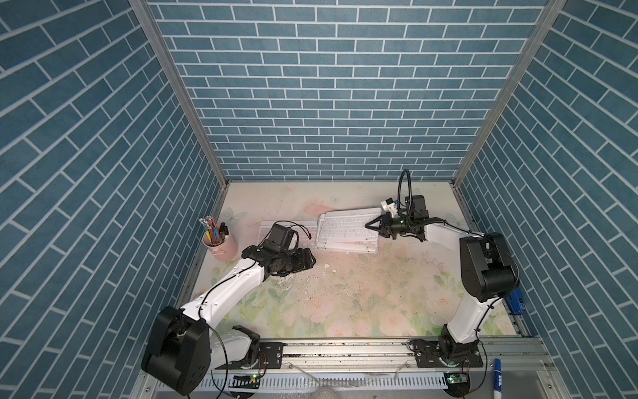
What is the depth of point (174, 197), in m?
0.887
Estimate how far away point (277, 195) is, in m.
1.176
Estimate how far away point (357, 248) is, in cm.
98.6
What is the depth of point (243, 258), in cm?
58.2
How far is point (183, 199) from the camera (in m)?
0.938
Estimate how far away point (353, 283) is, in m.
0.909
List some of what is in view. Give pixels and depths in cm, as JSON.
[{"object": "coloured pens bundle", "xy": [216, 236], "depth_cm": 88.9}]
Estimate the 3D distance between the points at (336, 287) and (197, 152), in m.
0.811
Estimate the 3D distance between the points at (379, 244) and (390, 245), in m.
0.045
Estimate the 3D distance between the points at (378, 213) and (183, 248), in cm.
76.6
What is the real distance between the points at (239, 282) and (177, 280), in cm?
54.7
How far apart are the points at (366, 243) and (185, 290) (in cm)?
72.0
